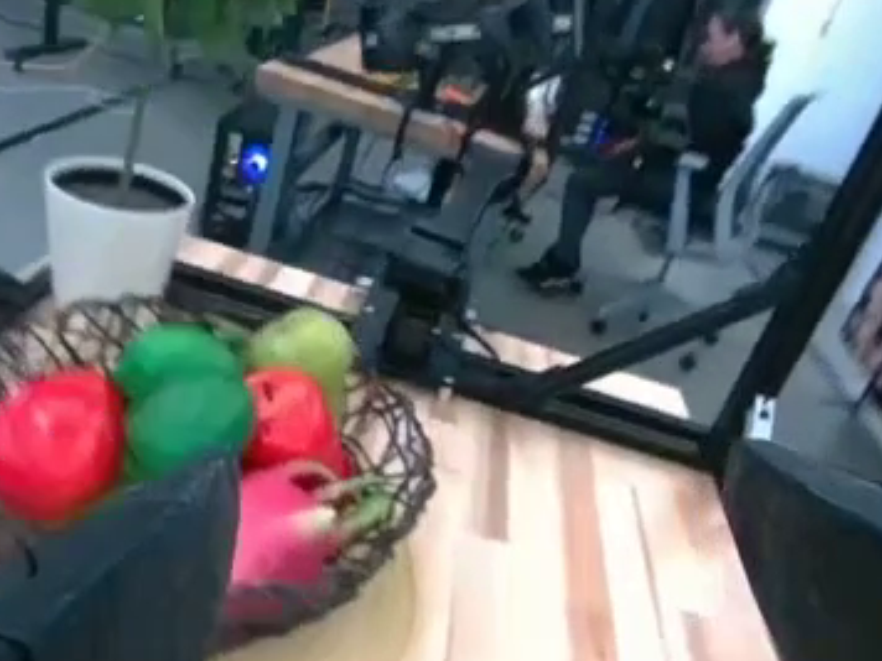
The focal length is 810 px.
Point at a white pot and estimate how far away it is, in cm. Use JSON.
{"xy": [112, 243], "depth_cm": 71.6}
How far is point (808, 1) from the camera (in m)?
3.80
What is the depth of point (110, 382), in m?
0.53
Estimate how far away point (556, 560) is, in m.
0.68
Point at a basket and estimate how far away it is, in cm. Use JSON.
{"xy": [73, 340], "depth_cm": 60.7}
